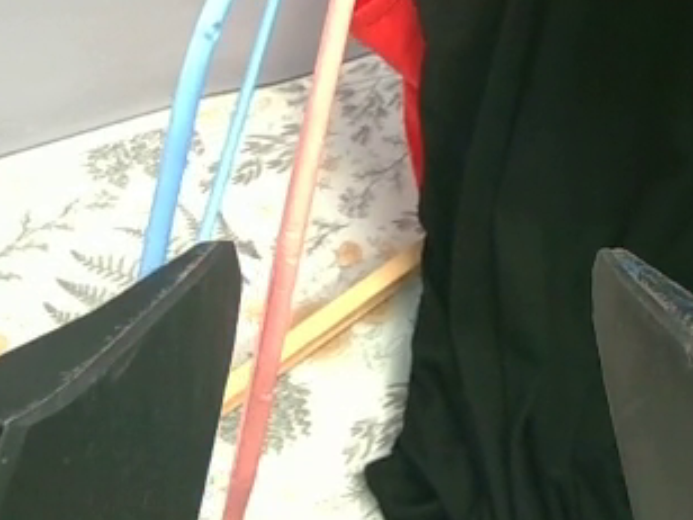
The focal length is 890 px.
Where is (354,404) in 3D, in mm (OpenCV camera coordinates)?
(6, 89, 569)

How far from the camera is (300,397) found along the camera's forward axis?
566 millimetres

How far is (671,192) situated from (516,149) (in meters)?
0.09

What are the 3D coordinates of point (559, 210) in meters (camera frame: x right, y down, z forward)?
(0.122, -0.028, 0.497)

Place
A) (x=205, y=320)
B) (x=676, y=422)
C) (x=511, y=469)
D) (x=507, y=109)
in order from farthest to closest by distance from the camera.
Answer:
(x=511, y=469), (x=507, y=109), (x=205, y=320), (x=676, y=422)

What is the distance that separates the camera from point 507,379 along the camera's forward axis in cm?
50.9

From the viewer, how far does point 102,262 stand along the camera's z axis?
582 millimetres

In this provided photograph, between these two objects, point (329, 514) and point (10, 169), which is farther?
point (10, 169)

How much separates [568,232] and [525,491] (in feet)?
0.48

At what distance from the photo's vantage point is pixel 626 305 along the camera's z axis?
124 millimetres

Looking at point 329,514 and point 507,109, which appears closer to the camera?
point 507,109

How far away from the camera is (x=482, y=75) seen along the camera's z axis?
1.484ft

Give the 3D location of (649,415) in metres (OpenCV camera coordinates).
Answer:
(0.039, 0.020, 0.113)

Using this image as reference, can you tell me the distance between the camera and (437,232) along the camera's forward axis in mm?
522

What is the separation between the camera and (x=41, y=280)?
57.1cm

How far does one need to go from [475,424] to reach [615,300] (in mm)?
386

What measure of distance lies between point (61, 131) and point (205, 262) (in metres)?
0.52

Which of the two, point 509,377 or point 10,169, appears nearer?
point 509,377

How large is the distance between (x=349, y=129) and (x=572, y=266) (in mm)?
214

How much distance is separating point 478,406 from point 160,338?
0.42 meters

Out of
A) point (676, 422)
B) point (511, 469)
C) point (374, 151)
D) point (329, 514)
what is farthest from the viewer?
point (374, 151)

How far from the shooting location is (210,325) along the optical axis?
0.14 m

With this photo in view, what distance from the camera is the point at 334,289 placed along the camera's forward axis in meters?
0.60
